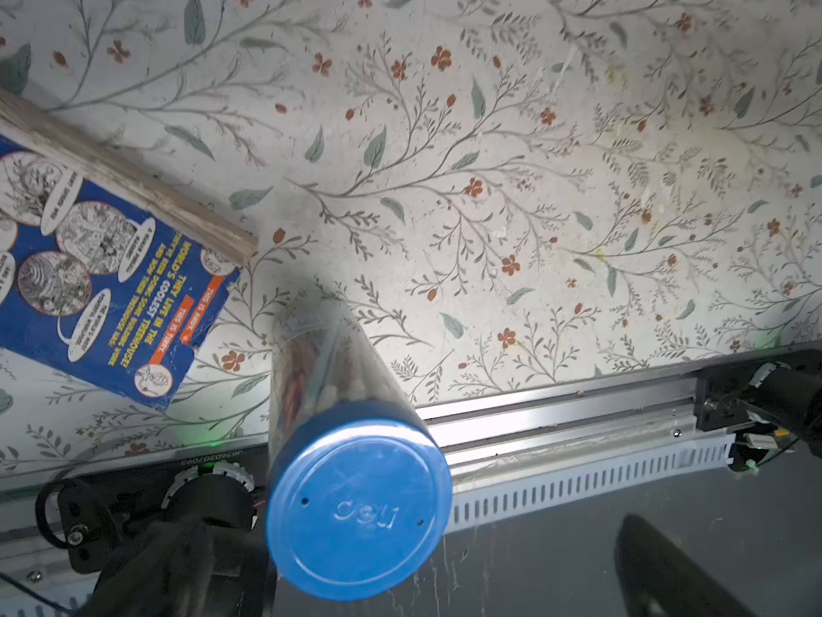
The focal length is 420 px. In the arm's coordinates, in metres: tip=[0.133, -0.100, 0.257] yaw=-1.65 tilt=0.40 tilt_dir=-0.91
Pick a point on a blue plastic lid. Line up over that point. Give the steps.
Blue plastic lid: pixel (358, 508)
Going straight down, the gripper lands at: (370, 439)
Gap right in the image ≈ -0.004 m
Gap up in the image ≈ -0.022 m
Image right, in the arm's axes = (cos(yaw), sin(yaw)) = (cos(-1.65), sin(-1.65)) = (-0.079, -0.997)
Image up, in the arm's axes = (-sin(yaw), cos(yaw)) = (0.997, -0.079)
Move = gap right · image right + gap up · image up = -0.004 · (-0.079, -0.997) + (-0.022) · (0.997, -0.079) = (-0.022, 0.006) m
Goal = tip + move = (0.133, -0.100) + (-0.022, 0.006) = (0.111, -0.094) m
Distance to move = √((-0.022)² + 0.006²) = 0.023 m
Lined up to begin with (within 0.02 m)? 0.023 ≥ 0.02, so no
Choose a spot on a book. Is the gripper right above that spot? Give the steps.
Book: pixel (27, 238)
Going straight down, the gripper lands at: (370, 439)
Gap right in the image ≈ -0.165 m
Gap up in the image ≈ 0.054 m
Image right, in the arm's axes = (cos(yaw), sin(yaw)) = (cos(-1.65), sin(-1.65)) = (-0.079, -0.997)
Image up, in the arm's axes = (-sin(yaw), cos(yaw)) = (0.997, -0.079)
Move = gap right · image right + gap up · image up = -0.165 · (-0.079, -0.997) + 0.054 · (0.997, -0.079) = (0.067, 0.160) m
Goal = tip + move = (0.133, -0.100) + (0.067, 0.160) = (0.200, 0.060) m
Distance to move = √(0.067² + 0.160²) = 0.173 m
Lined up (within 0.02 m)? 0.173 ≥ 0.02, so no
